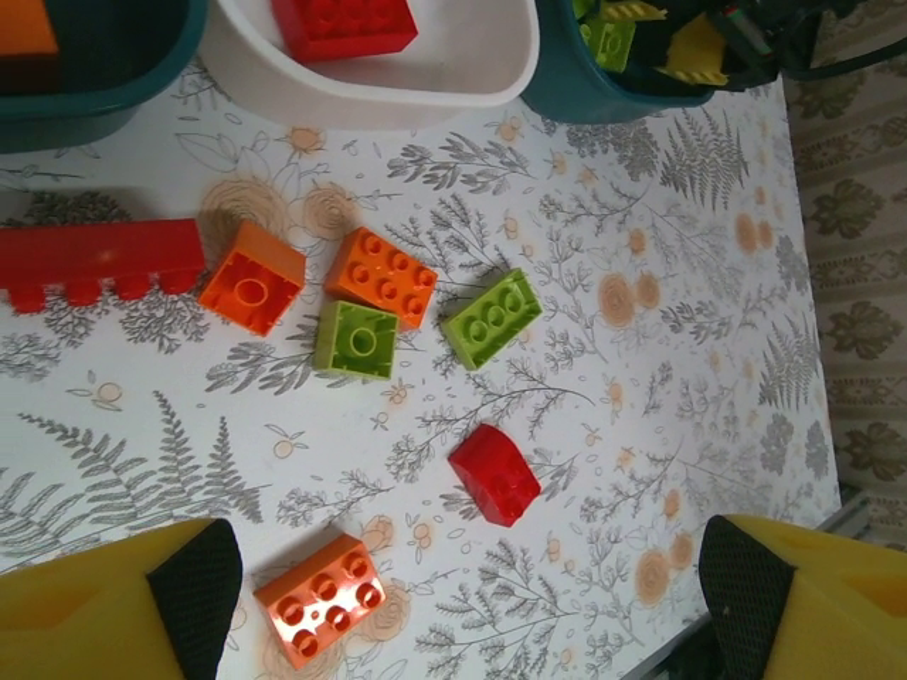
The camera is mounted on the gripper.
Starting your eye at the orange brick at (322, 599) in the image and moving it to the long red brick at (99, 258), does your gaze move right or left?
left

On a slide of this picture viewed from its reverse side, which way from the orange brick at (322, 599) is the long red brick at (99, 258), left or right?
right

